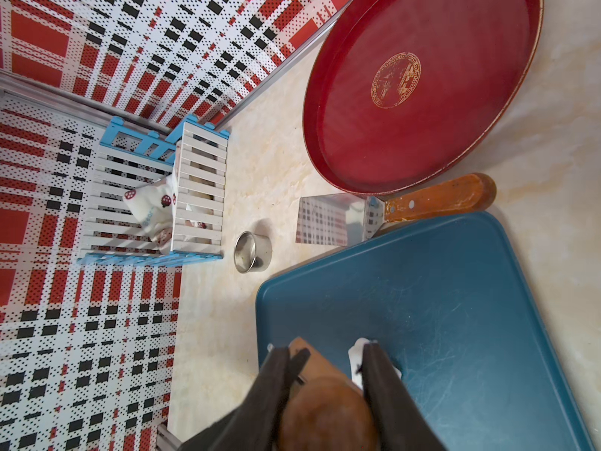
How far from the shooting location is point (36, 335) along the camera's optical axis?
584 mm

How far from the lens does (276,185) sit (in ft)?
1.586

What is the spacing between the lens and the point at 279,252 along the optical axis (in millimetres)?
448

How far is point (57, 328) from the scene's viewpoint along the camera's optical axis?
60.7 centimetres

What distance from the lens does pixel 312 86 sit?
0.419 meters

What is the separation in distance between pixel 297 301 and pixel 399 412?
345 millimetres

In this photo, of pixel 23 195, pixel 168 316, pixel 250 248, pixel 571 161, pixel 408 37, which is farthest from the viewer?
pixel 168 316

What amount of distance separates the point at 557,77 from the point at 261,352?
49.2cm

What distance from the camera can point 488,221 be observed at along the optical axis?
225mm

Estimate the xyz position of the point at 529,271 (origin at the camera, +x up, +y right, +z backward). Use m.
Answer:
(-0.037, 0.198, -0.201)

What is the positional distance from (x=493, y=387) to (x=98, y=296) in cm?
79.9

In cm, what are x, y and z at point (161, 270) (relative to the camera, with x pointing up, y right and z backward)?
(-12.0, -39.2, -75.9)

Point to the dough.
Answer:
(356,350)

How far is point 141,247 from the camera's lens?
2.395 ft

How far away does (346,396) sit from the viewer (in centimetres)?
6.7

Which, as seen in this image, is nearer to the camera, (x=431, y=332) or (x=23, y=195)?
(x=431, y=332)

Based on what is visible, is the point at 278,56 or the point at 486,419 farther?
the point at 278,56

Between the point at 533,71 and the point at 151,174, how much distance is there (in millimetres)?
863
